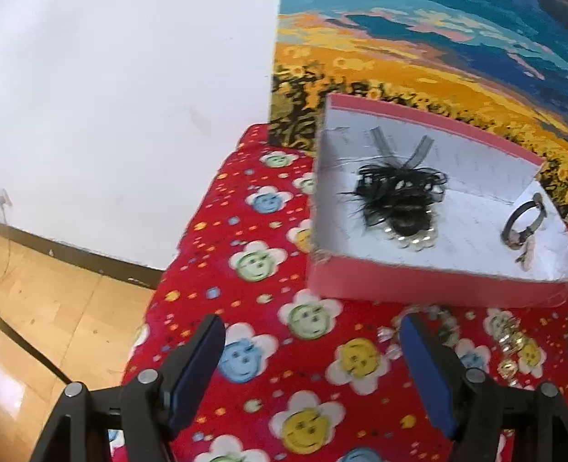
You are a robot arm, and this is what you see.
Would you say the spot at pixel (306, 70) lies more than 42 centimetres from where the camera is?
No.
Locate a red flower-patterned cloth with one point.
(295, 368)
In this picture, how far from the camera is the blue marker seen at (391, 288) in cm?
Not in the image.
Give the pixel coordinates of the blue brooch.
Not found.
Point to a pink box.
(428, 284)
